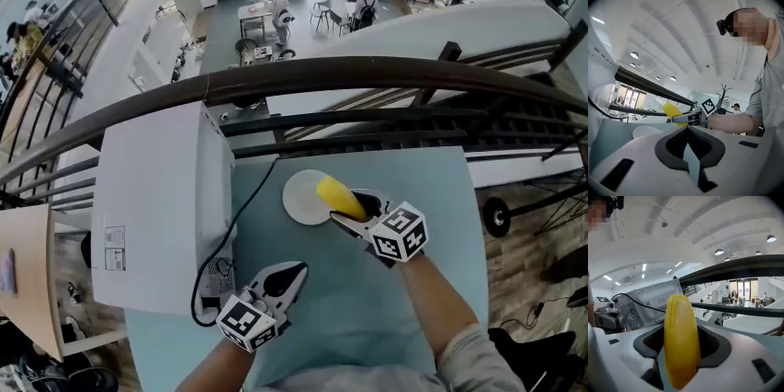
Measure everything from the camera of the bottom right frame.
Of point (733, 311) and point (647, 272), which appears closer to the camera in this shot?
point (733, 311)

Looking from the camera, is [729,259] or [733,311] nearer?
[733,311]

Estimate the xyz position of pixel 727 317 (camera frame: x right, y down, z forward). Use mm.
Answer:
(2573, 1404, 3021)

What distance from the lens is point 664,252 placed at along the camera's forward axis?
6.945ft

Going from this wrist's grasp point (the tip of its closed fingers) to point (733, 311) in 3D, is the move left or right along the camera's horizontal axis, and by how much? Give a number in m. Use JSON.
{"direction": "right", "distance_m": 0.255}

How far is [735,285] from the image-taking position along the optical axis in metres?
5.513

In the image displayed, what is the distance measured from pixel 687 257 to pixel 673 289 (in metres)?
3.295

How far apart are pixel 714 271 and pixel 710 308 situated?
0.698 feet

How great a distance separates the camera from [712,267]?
228mm

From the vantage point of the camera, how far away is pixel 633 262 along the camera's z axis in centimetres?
140.1

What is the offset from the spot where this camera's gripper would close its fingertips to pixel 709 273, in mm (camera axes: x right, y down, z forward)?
(119, -146, 137)

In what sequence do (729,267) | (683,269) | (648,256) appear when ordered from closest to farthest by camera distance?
(729,267)
(648,256)
(683,269)

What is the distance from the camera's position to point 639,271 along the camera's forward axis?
13.401ft

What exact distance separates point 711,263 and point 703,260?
139.5cm

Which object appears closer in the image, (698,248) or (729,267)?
(729,267)

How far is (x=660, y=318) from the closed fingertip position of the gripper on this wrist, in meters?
0.261

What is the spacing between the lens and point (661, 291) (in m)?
0.317

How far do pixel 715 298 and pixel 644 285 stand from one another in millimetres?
8010

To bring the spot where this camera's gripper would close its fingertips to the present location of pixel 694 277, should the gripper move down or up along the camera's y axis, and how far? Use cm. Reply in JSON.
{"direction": "up", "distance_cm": 14.7}

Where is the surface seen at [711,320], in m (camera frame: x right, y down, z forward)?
(1.845, 1.926, 3.839)

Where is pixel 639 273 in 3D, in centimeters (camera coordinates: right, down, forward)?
(-433.2, -192.4, 433.5)

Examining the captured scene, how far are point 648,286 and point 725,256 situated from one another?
730.8 cm

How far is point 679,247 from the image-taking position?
257.2cm

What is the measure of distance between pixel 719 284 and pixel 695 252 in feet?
14.810

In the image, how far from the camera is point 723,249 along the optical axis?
413.3 centimetres

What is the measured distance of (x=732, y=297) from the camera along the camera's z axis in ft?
18.407

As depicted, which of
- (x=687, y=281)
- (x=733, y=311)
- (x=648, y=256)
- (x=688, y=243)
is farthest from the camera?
(x=688, y=243)
